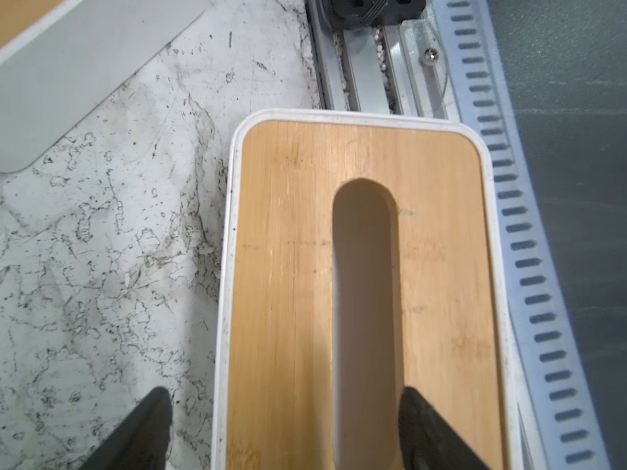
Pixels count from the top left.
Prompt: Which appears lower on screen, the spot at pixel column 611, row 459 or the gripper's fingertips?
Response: In the picture, the spot at pixel column 611, row 459 appears lower than the gripper's fingertips.

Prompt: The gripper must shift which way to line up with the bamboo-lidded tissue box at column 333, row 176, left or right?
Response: Going by the photo, right.

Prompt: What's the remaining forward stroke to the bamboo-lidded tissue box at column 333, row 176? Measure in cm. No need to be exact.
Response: I'd say 8 centimeters.

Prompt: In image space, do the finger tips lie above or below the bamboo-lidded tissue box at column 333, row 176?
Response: The finger tips appear below the bamboo-lidded tissue box at column 333, row 176 in the photo.

